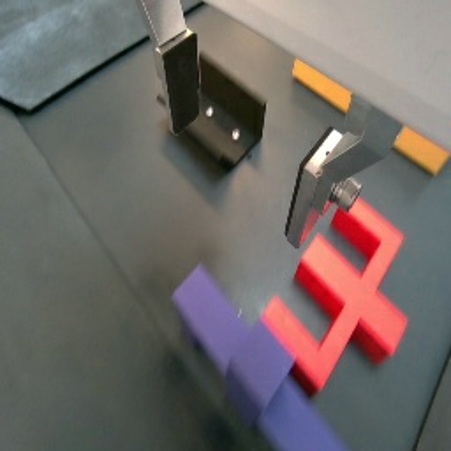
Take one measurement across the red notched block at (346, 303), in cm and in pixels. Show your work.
Actual size ≈ 16.0 cm
Edge pixels: (294, 366), (403, 236)
Size in the image = sqrt((403 - 294)^2 + (366 - 236)^2) = 170 px
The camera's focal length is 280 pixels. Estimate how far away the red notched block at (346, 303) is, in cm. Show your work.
Distance from the camera = focal length * actual size / size in the image = 280 * 16.0 / 170 = 26.4 cm
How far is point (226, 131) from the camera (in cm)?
38.7
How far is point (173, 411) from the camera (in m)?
0.215
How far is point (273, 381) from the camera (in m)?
0.164
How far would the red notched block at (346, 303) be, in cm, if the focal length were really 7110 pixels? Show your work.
Distance from the camera = focal length * actual size / size in the image = 7110 * 16.0 / 170 = 669.2 cm
